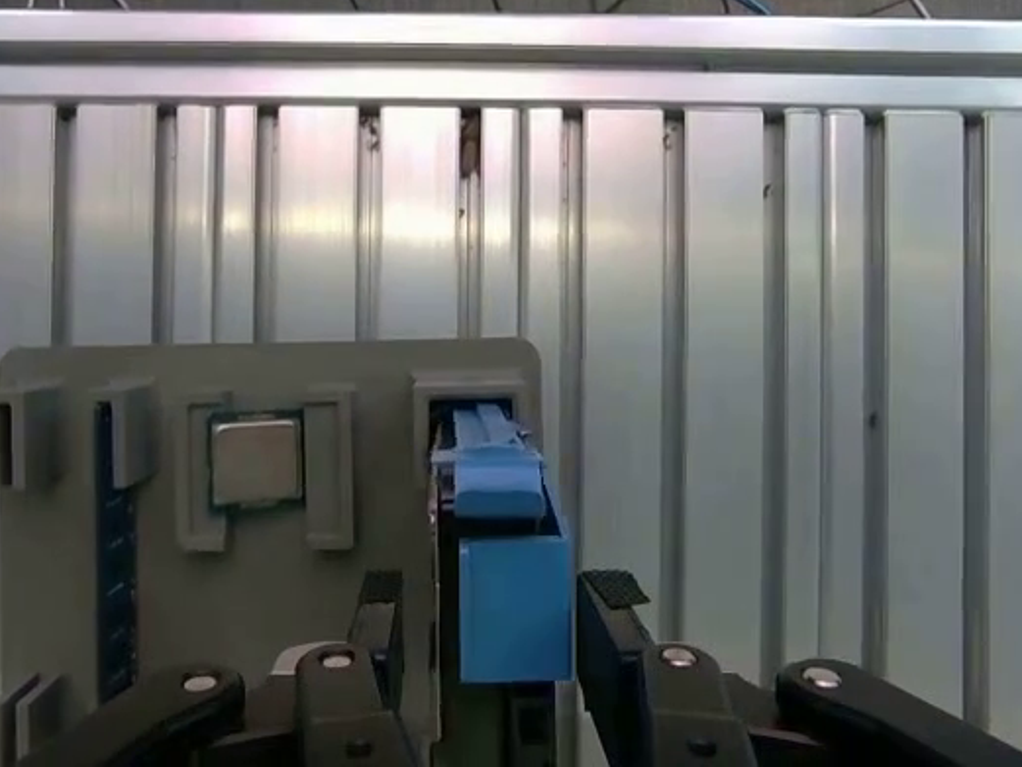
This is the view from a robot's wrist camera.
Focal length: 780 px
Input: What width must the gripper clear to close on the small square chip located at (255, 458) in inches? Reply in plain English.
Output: The small square chip located at (255, 458) measures 1.2 inches across.
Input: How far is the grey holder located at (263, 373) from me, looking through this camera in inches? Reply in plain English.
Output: From where the picture was taken, the grey holder located at (263, 373) is about 11.6 inches away.
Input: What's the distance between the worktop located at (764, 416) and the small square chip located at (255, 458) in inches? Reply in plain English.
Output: The straight-line distance between the worktop located at (764, 416) and the small square chip located at (255, 458) is 7.7 inches.
